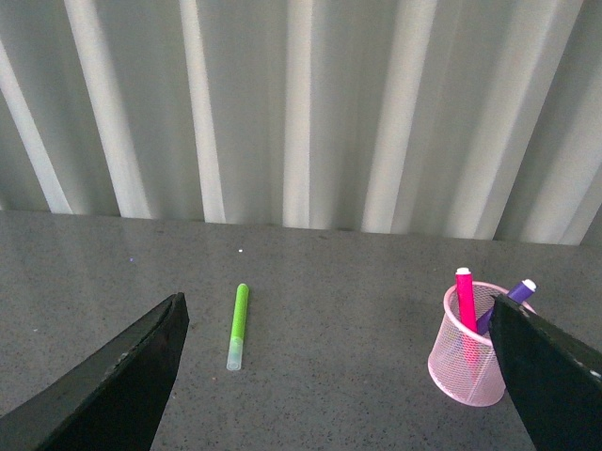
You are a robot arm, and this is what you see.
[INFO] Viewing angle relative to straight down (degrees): 61
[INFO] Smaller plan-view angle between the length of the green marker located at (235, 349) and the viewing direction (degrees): 4
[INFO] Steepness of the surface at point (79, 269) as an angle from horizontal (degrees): 0
